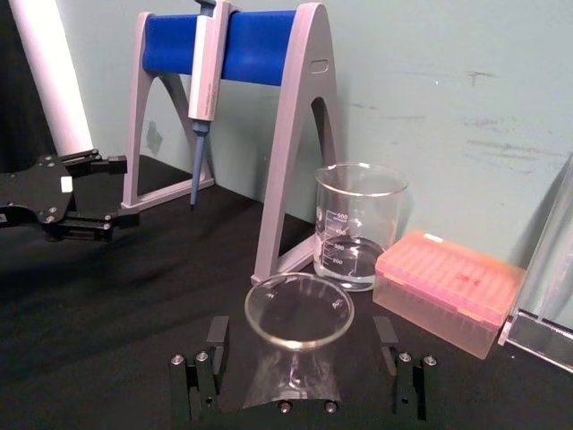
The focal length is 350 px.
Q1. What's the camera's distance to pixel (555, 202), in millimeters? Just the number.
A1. 305

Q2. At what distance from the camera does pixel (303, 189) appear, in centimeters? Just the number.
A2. 50.7

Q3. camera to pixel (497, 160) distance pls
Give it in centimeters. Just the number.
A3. 32.8

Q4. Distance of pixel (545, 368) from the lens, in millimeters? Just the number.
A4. 292

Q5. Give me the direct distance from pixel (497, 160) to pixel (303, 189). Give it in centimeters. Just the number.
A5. 24.9

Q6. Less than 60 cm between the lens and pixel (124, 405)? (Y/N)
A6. Y

